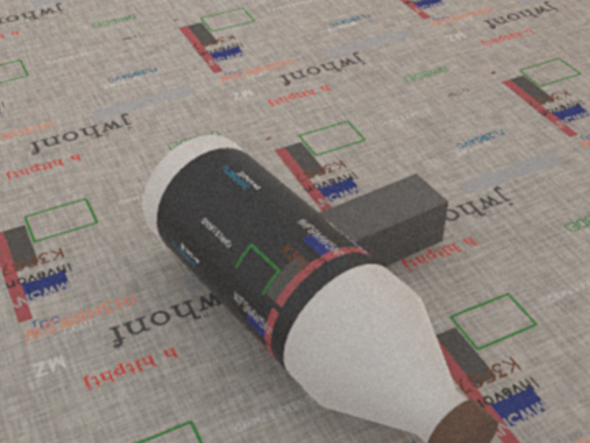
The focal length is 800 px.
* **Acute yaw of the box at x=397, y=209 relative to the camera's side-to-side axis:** 30 degrees
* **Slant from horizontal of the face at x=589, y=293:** 0 degrees
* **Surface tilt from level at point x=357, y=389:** 71 degrees
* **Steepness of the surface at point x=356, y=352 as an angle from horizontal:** 46 degrees
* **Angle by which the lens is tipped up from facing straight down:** 49 degrees
